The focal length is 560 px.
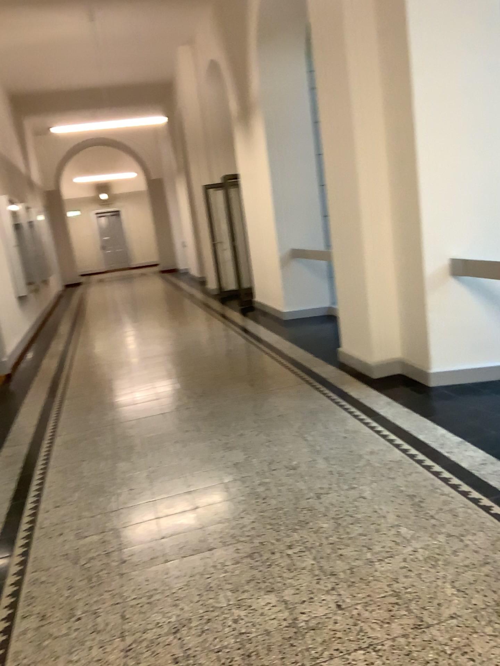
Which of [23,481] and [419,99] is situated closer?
[23,481]

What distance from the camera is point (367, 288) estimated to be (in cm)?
455

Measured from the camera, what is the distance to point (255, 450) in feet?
11.6

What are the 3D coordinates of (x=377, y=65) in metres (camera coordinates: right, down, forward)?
(0.95, -1.99, 4.18)

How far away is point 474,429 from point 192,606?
6.61 feet

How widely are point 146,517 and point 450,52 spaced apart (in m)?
3.55

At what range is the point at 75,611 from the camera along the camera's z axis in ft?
7.32

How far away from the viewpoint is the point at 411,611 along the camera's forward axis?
1.98 metres

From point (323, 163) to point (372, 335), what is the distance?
1.58 meters

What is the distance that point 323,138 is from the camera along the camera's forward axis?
4.77 metres

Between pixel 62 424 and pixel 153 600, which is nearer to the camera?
pixel 153 600

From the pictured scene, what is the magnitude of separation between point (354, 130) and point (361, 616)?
3482 millimetres

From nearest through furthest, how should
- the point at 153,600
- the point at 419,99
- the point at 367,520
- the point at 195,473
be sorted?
the point at 153,600 → the point at 367,520 → the point at 195,473 → the point at 419,99

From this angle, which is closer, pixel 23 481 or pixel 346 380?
pixel 23 481

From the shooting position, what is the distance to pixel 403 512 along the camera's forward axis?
2.60 m

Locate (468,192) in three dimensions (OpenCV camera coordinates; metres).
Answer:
(1.54, -0.98, 3.95)

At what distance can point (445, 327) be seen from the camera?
416 cm

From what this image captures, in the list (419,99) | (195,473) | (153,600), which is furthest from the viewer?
(419,99)

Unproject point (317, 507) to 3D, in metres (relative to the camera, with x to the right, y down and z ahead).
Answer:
(0.33, 0.87, 2.75)

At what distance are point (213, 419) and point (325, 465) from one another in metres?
1.21

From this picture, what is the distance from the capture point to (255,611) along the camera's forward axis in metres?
2.09

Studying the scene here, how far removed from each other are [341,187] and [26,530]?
11.2ft

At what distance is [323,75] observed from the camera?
4539 millimetres
